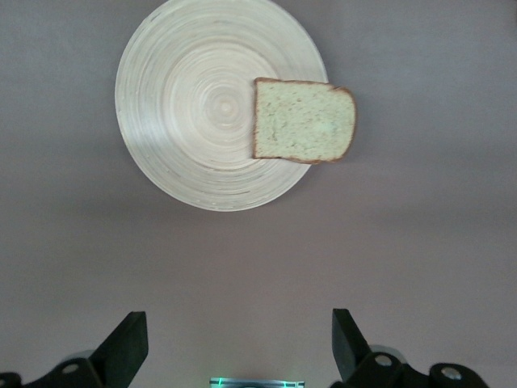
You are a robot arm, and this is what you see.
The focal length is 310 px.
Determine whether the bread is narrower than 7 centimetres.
no

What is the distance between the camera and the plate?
44.8 centimetres

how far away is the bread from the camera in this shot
43.3 centimetres

